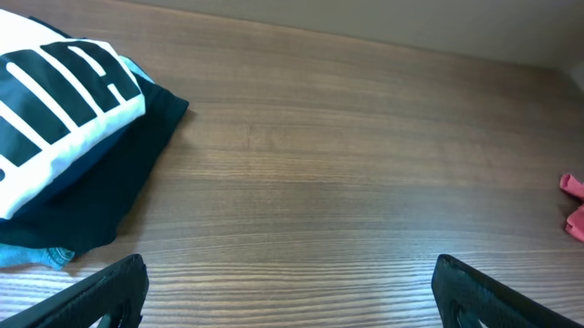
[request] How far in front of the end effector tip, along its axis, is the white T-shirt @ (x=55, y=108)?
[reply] about 183 mm
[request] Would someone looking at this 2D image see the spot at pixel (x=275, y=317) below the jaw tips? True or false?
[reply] true
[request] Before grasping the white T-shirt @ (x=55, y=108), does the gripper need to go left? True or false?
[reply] true
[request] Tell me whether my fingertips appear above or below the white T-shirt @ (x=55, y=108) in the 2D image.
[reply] below
